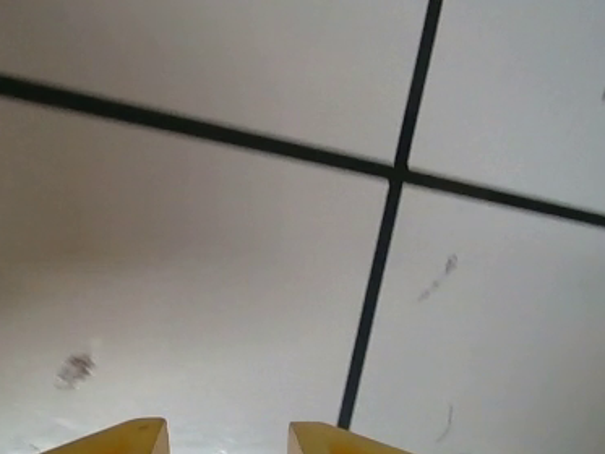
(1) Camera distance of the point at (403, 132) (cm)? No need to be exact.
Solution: I'd say 14 cm.
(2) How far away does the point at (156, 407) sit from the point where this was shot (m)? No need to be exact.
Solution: It's roughly 0.13 m from the lens.
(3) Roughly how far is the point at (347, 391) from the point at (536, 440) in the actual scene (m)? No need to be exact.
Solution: Best guess: 0.06 m.
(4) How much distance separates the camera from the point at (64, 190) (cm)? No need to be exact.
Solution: Estimated at 11 cm.
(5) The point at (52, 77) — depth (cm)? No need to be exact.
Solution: The depth is 11 cm.
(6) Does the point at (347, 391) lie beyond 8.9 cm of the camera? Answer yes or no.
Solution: yes
